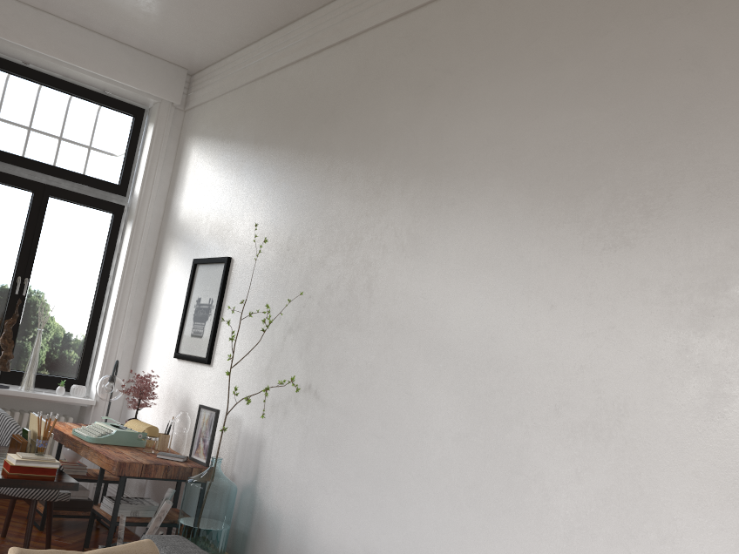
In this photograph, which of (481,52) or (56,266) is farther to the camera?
(56,266)

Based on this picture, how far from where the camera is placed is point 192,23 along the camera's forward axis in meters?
6.14

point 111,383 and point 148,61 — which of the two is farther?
point 148,61

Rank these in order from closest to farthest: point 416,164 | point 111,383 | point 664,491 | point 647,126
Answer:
1. point 664,491
2. point 647,126
3. point 416,164
4. point 111,383

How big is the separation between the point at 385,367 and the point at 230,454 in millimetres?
1668

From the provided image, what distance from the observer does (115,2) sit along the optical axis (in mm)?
6011

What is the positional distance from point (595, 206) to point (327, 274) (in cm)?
196

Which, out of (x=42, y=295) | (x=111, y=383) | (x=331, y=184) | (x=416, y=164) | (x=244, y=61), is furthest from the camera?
(x=42, y=295)

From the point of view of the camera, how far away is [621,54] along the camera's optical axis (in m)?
3.24

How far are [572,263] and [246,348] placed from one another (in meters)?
2.76

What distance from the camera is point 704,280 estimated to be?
107 inches

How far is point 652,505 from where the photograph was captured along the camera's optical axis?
269 centimetres

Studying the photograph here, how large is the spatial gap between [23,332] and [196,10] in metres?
3.11

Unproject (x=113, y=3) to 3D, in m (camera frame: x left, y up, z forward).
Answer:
(1.98, 2.12, 6.05)

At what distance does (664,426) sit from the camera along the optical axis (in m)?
2.72

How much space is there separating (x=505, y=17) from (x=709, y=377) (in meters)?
2.15

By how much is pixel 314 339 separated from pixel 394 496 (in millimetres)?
1216

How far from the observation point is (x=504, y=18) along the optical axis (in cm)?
391

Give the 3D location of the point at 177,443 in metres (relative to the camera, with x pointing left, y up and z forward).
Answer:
(1.30, -1.13, 5.23)

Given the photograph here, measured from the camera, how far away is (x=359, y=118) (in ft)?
15.8

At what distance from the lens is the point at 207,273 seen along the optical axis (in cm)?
607

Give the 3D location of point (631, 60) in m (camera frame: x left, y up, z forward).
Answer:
(-1.09, 0.90, 3.20)
